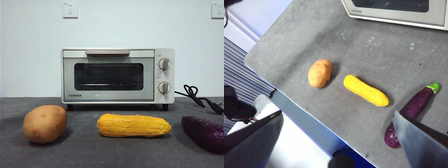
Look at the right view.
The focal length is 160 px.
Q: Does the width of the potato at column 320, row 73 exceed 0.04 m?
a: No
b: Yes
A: b: Yes
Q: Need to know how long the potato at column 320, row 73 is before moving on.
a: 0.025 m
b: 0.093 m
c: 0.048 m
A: b: 0.093 m
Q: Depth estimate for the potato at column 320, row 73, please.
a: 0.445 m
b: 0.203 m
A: a: 0.445 m
